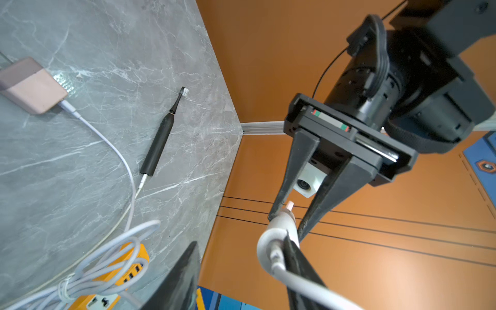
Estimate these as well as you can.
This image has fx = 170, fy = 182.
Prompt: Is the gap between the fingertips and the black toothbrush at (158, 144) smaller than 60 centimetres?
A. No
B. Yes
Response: B

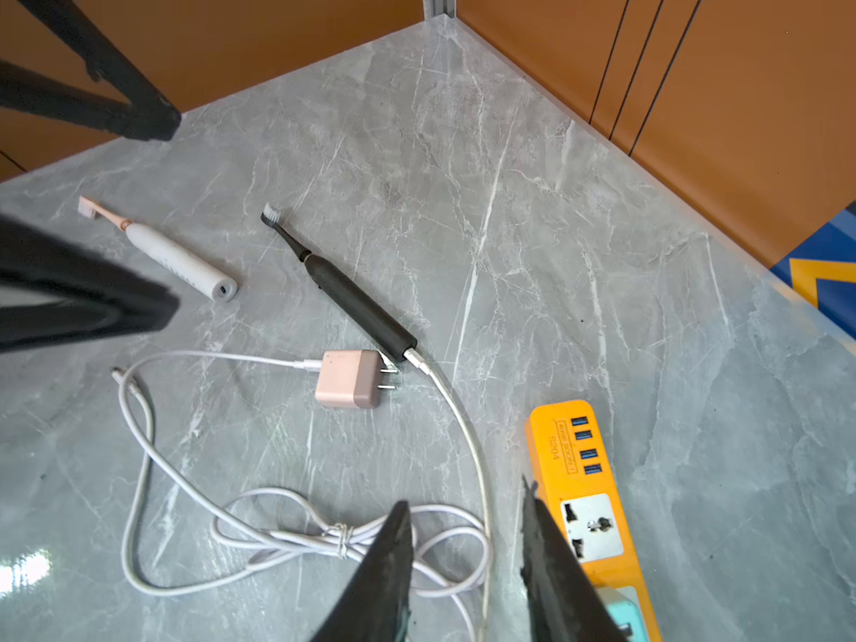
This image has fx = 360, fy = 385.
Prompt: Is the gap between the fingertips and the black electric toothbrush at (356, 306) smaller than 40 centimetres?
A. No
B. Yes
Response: B

